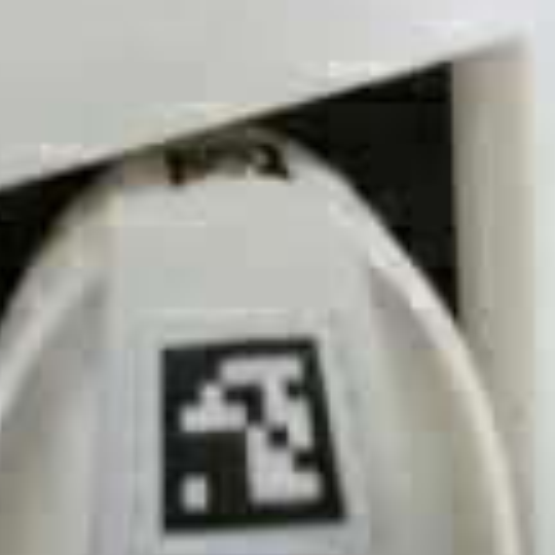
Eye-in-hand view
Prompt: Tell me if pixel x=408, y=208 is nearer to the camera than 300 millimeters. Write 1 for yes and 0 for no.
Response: 1

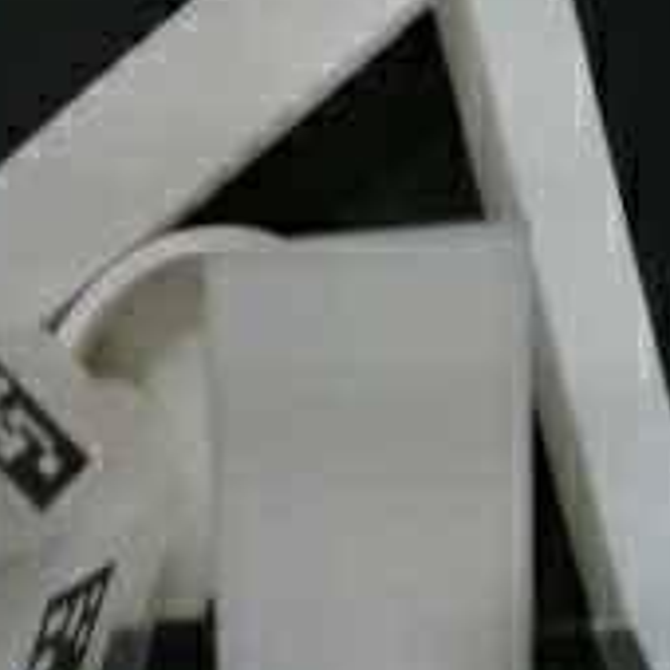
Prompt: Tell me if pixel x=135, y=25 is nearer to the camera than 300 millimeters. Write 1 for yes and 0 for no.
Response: 1

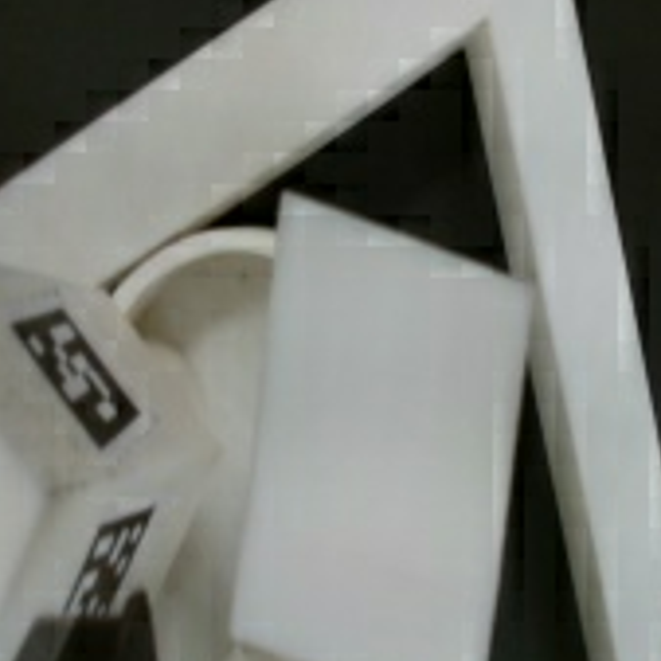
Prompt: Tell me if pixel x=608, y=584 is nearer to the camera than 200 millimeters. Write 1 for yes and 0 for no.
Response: 1

